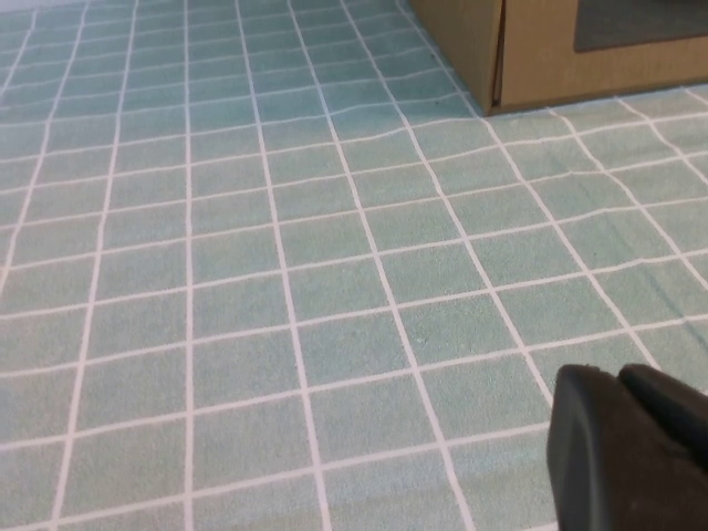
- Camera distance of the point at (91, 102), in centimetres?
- 51.3 centimetres
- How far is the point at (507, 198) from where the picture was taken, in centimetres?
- 37.3 centimetres
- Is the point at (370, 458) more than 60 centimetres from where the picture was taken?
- Nope
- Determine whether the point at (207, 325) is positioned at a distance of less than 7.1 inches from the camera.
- Nope
